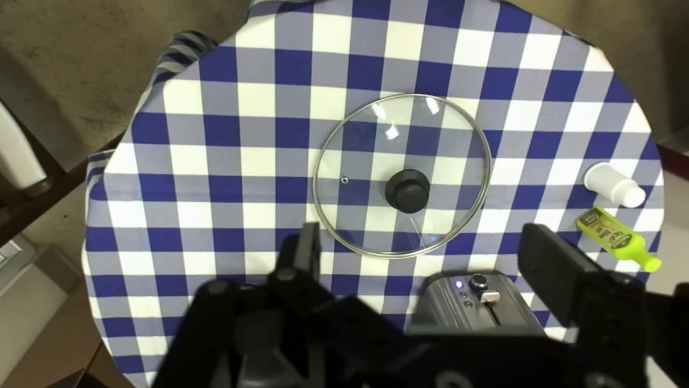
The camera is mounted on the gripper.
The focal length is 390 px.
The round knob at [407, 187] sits 51 centimeters from the camera.
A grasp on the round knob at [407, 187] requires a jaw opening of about 6 centimeters.
